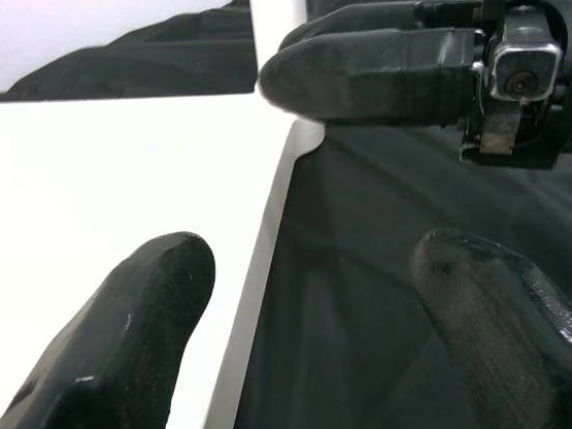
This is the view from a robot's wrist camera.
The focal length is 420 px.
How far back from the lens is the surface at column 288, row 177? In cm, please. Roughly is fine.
29 centimeters

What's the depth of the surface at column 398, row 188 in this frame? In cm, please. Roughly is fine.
28 centimeters

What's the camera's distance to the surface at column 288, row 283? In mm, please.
243 millimeters

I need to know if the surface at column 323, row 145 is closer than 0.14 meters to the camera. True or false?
false

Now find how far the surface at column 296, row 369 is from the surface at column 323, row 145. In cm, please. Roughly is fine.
18 centimeters

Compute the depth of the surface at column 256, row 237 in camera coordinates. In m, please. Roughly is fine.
0.23 meters

